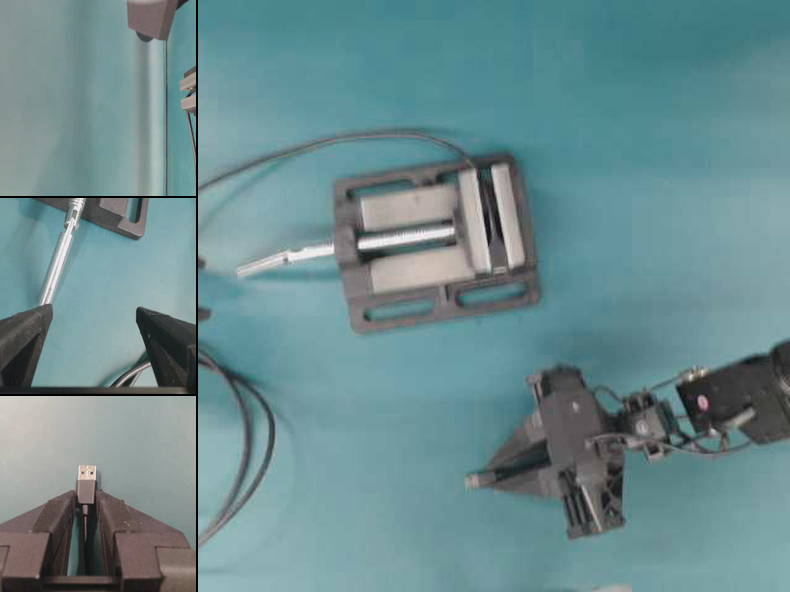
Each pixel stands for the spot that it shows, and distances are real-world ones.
Can you measure the spot at pixel 4,487 to the spot at pixel 126,552?
The distance is about 11.6 cm.
Please compare the spot at pixel 68,462 and the spot at pixel 7,568 and say which is nearer to the camera.
That's the spot at pixel 7,568.
please estimate depth for the spot at pixel 4,487
Close to 16.9 cm.
Tell me how far into the scene the spot at pixel 28,426 sits, measured from the camera.
Around 18.6 cm.
